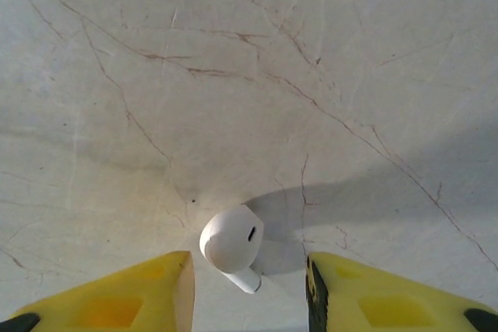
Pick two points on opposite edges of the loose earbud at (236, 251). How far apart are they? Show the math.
Physical size ≈ 1.6 cm
Opposite edges: (219, 270), (263, 223)
Apparent size = √((263 - 219)² + (270 - 223)²) = 64 px
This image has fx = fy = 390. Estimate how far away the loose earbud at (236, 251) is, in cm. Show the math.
Distance = focal length × physical size / apparent size = 390 × 1.6 / 64 = 9.8 cm
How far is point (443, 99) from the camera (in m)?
0.092
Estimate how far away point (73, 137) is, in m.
0.083
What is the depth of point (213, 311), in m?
0.123
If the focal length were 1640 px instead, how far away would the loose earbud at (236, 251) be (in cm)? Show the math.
Distance = focal length × physical size / apparent size = 1640 × 1.6 / 64 = 41.0 cm
